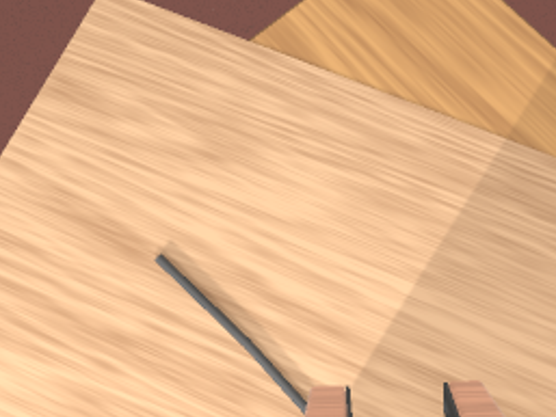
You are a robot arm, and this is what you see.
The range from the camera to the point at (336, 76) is 39.4 centimeters.
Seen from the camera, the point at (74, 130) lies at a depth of 39.2 centimeters.
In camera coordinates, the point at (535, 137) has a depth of 38.2 centimeters.
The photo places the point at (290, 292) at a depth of 36.5 centimeters.
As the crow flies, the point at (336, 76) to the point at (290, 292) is 11.1 centimeters.
